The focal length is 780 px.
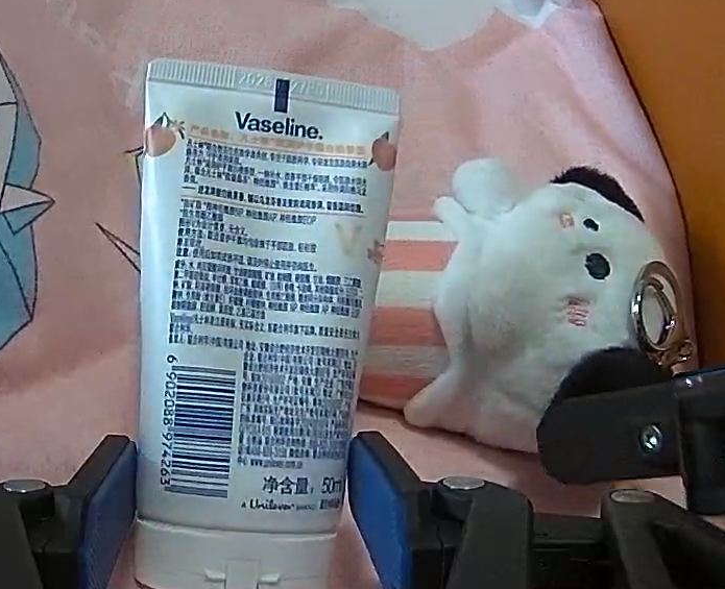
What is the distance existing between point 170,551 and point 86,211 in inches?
4.24

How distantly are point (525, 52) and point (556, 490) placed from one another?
0.679 feet

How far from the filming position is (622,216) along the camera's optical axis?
217 millimetres

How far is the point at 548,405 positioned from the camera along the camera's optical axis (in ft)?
0.634

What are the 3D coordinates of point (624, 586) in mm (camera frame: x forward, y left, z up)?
(80, -30, -33)

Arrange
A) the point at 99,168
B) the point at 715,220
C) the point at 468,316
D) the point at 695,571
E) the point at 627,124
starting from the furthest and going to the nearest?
the point at 627,124, the point at 715,220, the point at 99,168, the point at 468,316, the point at 695,571

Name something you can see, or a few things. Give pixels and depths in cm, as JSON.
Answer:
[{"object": "white plastic Vaseline tube", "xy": [258, 332], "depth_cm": 14.0}]

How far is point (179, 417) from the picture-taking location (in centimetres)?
14.0

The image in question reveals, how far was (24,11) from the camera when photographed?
0.223 metres

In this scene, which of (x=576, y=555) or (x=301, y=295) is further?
(x=301, y=295)

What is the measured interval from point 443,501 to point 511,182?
5.13 inches

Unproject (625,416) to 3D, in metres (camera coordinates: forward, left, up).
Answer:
(0.161, -0.057, -0.026)

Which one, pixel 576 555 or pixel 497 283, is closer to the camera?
pixel 576 555

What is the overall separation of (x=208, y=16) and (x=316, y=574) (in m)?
0.228

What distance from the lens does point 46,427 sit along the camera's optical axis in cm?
16.3

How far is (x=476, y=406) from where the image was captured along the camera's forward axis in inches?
8.05

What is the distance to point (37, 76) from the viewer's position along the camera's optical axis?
210mm

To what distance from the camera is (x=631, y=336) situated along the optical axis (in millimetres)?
195
